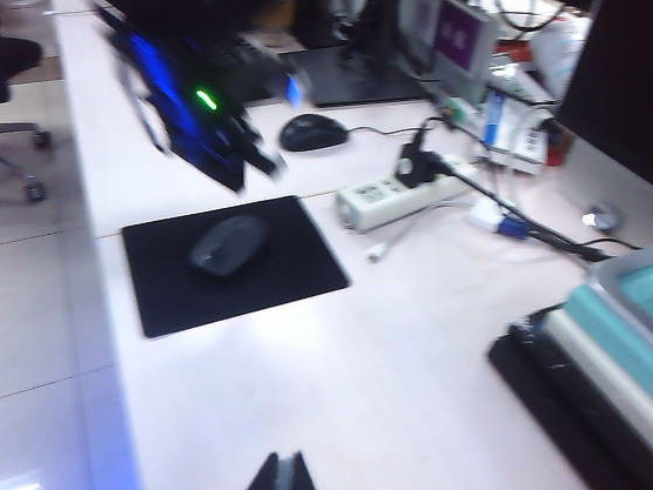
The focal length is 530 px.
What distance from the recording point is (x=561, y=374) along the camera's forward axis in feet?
1.480

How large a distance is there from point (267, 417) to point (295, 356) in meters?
0.069

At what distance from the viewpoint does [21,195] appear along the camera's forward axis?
1.871 meters

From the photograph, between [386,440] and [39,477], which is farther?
[39,477]

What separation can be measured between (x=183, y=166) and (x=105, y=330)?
868 mm

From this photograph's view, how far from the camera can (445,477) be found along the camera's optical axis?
42.4cm

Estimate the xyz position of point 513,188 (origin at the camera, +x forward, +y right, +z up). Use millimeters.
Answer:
(750, 263, 79)

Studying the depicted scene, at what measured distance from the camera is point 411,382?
0.491 m

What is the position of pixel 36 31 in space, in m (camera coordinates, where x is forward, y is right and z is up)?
(2.458, -1.307, 0.965)

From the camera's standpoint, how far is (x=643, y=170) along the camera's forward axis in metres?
0.449

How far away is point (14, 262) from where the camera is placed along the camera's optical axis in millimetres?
1623

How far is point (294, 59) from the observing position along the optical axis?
103.2 centimetres

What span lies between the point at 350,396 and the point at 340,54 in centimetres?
74.9

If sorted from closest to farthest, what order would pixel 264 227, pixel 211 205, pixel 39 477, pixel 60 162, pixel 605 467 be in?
pixel 605 467, pixel 264 227, pixel 211 205, pixel 39 477, pixel 60 162

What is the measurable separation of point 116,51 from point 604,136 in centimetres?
41.0

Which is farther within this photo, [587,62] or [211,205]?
[211,205]

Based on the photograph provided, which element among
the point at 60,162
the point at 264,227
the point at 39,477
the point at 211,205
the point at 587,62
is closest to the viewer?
the point at 587,62

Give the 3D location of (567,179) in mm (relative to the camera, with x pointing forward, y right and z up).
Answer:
(732, 331, 90)

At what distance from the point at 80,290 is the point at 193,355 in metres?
1.198

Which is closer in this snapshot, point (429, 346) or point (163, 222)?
point (429, 346)

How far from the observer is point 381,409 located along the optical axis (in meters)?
0.468

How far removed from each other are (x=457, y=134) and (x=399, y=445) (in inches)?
22.27

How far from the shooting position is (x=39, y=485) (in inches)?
43.95
